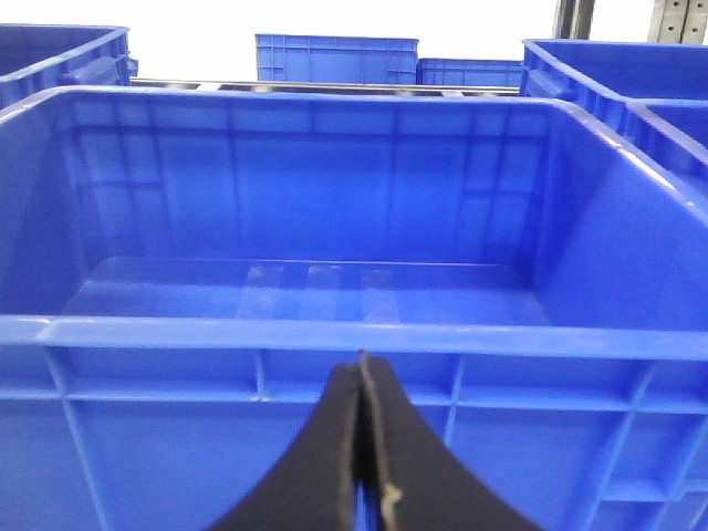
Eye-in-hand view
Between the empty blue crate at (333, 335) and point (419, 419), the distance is 8.7 centimetres.
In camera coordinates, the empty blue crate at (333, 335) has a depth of 17.4 centimetres.
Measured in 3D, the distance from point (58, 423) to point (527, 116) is 38.0 centimetres.
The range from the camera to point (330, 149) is 44.8 centimetres.
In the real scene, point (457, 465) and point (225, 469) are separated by 16.1 centimetres, point to point.
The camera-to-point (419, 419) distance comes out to 8.9 centimetres.
